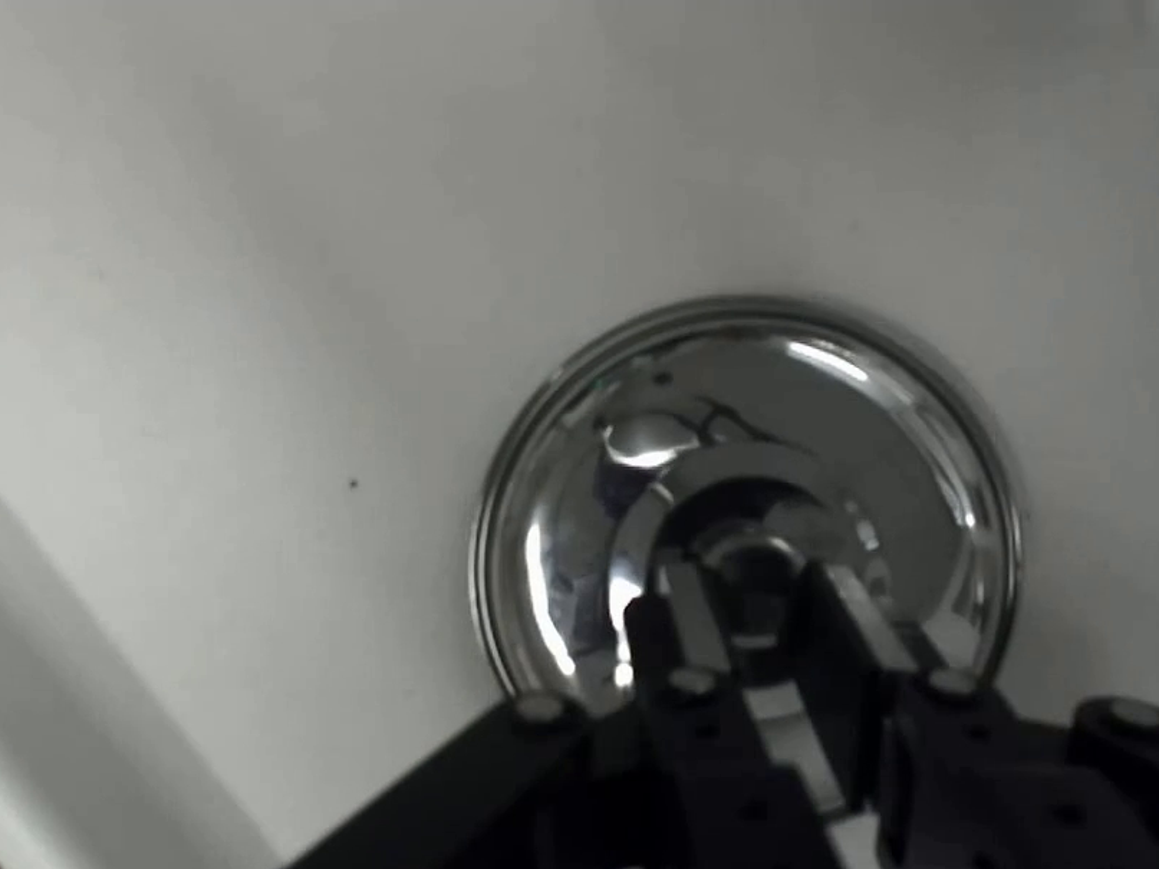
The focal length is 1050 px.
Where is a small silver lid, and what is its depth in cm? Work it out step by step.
Pixel: (760, 392)
Endpoints: (476, 521), (1008, 474)
Apparent size = √((1008 − 476)² + (521 − 474)²) = 534 px
Real size ≈ 9.3 cm
Distance from the camera = focal length × real size / apparent size = 1050 × 9.3 / 534 = 18.3 cm
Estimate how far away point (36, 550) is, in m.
0.194
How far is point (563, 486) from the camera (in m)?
0.184
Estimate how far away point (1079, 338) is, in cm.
18.4
